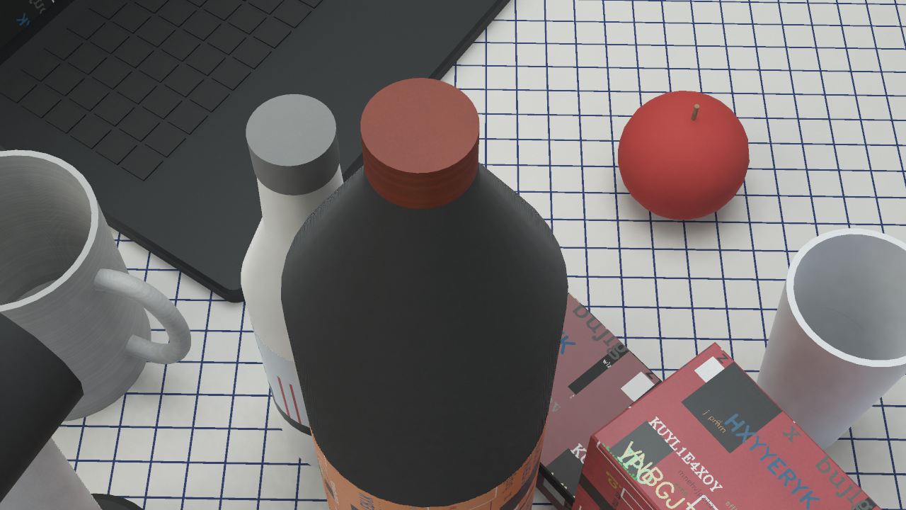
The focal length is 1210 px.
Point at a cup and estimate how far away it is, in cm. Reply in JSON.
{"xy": [848, 316], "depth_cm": 56.7}
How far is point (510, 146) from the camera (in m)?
0.69
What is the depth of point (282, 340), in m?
0.47
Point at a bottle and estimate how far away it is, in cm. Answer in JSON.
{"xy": [425, 317], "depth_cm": 33.2}
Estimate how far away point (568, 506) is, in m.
0.56
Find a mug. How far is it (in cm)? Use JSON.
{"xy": [86, 291], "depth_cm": 52.9}
